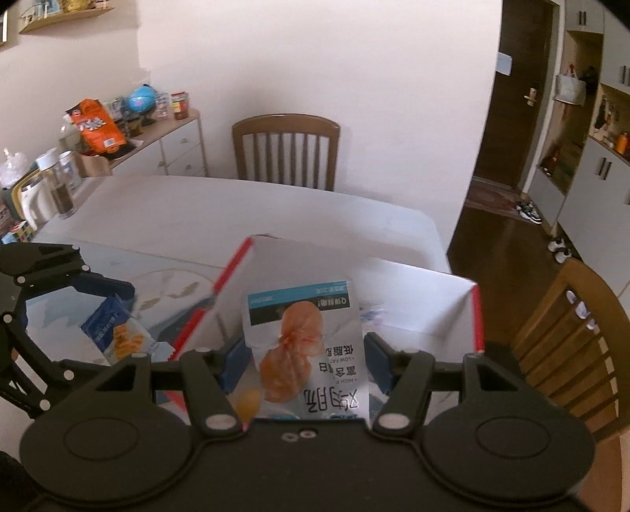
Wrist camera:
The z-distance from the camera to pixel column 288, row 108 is 113 cm.
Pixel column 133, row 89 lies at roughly 108 cm from the camera.
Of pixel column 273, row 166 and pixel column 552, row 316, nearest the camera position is pixel column 552, row 316.
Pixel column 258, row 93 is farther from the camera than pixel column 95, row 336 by 93 cm.
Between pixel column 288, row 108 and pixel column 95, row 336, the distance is 121 cm.
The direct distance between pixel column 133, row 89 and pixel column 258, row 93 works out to 69 cm.
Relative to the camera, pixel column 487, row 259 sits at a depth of 170 cm.
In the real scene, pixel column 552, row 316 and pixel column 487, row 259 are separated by 124 cm, point to point.
